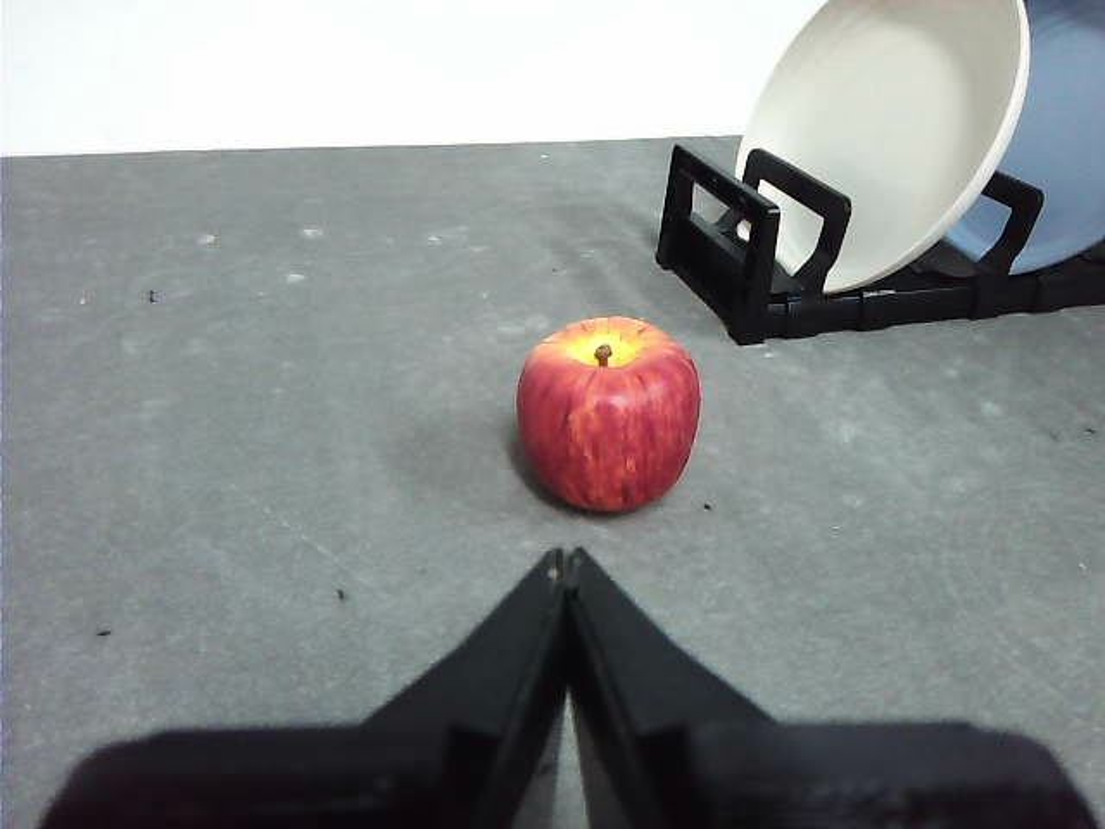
How wide do my fingers need to spread to hold the apple (inches)? Leave out the unit.
Answer:
2.7
